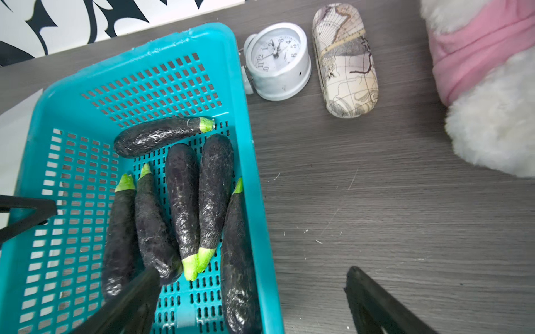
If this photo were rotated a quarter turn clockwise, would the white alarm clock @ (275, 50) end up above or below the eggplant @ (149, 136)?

below

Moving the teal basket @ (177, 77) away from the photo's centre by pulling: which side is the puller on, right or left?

left

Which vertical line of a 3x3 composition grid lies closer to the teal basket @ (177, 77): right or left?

left

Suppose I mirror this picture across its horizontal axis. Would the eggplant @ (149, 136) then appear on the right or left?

left

